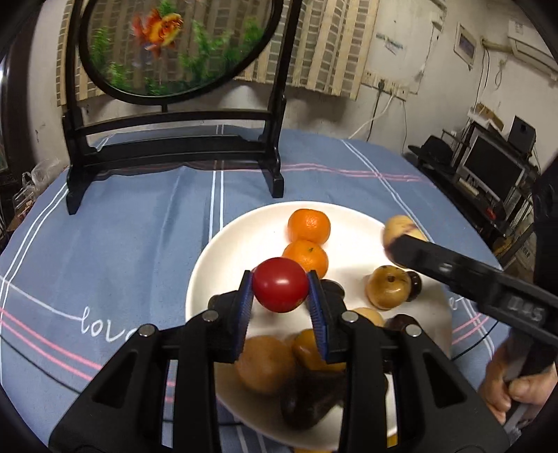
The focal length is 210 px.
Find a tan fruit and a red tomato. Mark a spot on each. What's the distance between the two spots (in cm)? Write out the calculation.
Tan fruit: pixel (266, 363), depth ≈ 11.6 cm
Red tomato: pixel (279, 282), depth ≈ 10.4 cm
Gap across the image ≈ 6.2 cm
Depth gap = 11.6 − 10.4 = 1.2 cm
Distance = √(gap across the image² + depth gap²) = √(6.2² + 1.2²) = 6.3 cm
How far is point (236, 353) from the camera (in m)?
0.068
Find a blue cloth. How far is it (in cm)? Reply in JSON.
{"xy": [125, 286], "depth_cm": 16.2}
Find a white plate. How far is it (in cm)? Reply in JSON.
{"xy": [254, 238], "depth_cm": 22.4}
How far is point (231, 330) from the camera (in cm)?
7.4
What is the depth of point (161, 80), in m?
0.222
